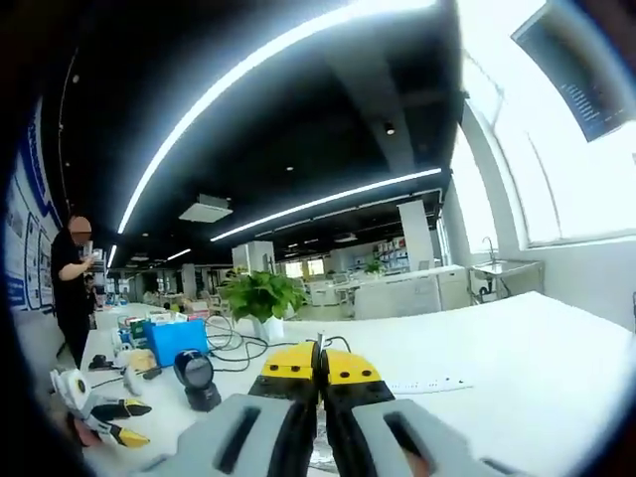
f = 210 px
Is the spot at (373, 74) further back in the scene than the spot at (257, 254)? Write 1 for yes and 0 for no. 0
Say the depth of the spot at (380, 170). Measure in centimetres. Leave out the unit. 354
Which is more close to camera, the spot at (346, 256) or the spot at (232, 207)? spot at (232, 207)
